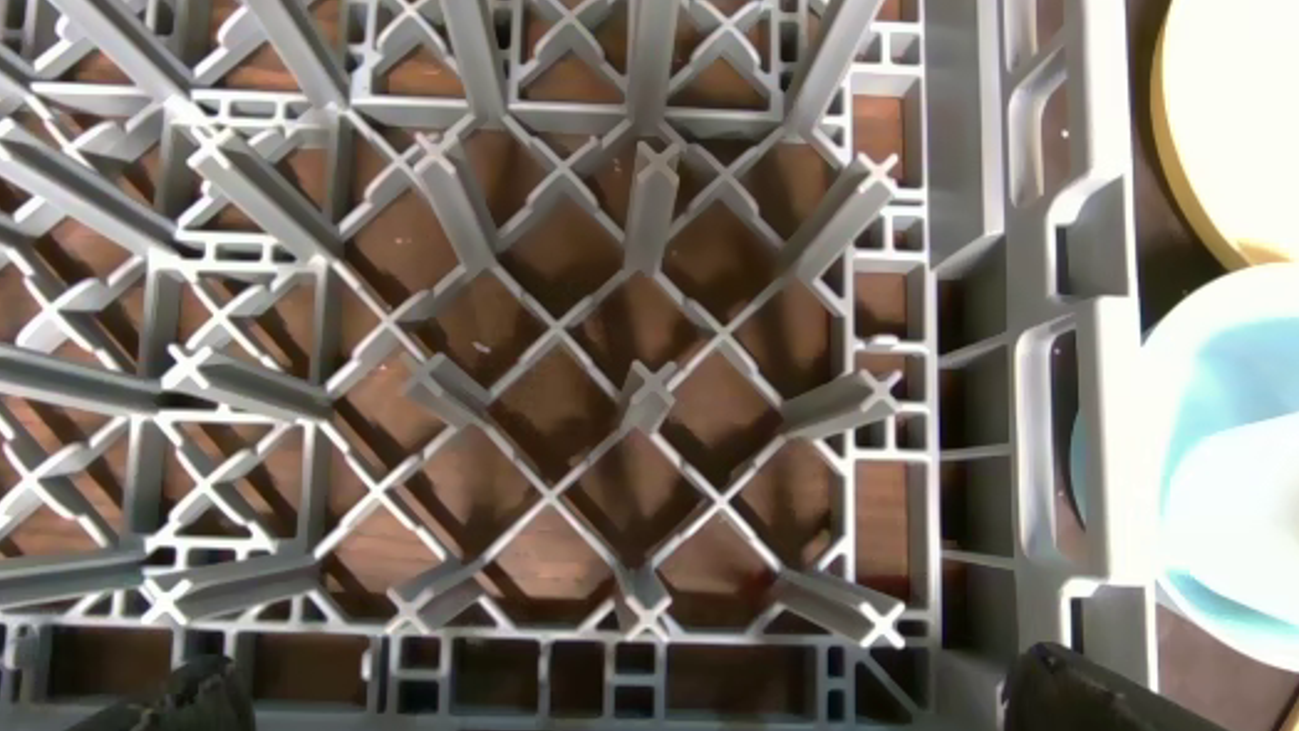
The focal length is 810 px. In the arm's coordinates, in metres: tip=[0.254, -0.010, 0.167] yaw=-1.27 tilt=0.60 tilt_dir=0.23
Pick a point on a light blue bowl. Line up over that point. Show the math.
Light blue bowl: pixel (1277, 345)
Where the gripper would land: (592, 583)
Offset right in the picture ≈ 0.208 m
Offset up in the picture ≈ 0.075 m
Picture right, in the arm's axes = (cos(yaw), sin(yaw)) = (cos(-1.27), sin(-1.27)) = (0.296, -0.955)
Picture up, in the arm's axes = (-sin(yaw), cos(yaw)) = (0.955, 0.296)
Move = offset right × picture right + offset up × picture up = 0.208 × (0.296, -0.955) + 0.075 × (0.955, 0.296) = (0.133, -0.176) m
New position = tip + move = (0.254, -0.010) + (0.133, -0.176) = (0.387, -0.186) m
Length of the move = √(0.133² + (-0.176)²) = 0.221 m
Lined up already (within 0.02 m)? 0.221 ≥ 0.02, so no
